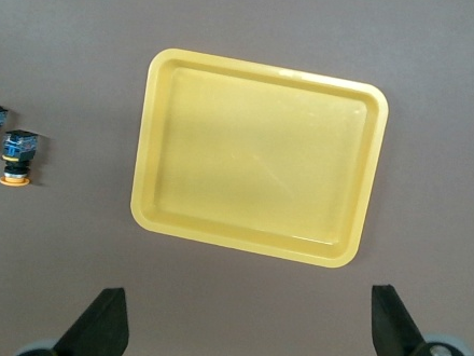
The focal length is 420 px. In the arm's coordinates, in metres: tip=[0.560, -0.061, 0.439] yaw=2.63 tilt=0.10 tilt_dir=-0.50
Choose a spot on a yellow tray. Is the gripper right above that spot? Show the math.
Yellow tray: pixel (256, 161)
Where the gripper would land: (297, 147)
Gap right in the image ~ -0.059 m
Gap up in the image ~ -0.020 m
Image right, in the arm's axes = (cos(yaw), sin(yaw)) = (cos(2.63), sin(2.63)) = (-0.872, 0.490)
Image up, in the arm's axes = (-sin(yaw), cos(yaw)) = (-0.490, -0.872)
Move = gap right * image right + gap up * image up = -0.059 * (-0.872, 0.490) + (-0.020) * (-0.490, -0.872) = (0.061, -0.011) m
Goal = tip + move = (0.560, -0.061) + (0.061, -0.011) = (0.621, -0.072) m
Length of the move = sqrt(0.061**2 + (-0.011)**2) = 0.062 m
Lined up (within 0.02 m)? 0.062 >= 0.02, so no
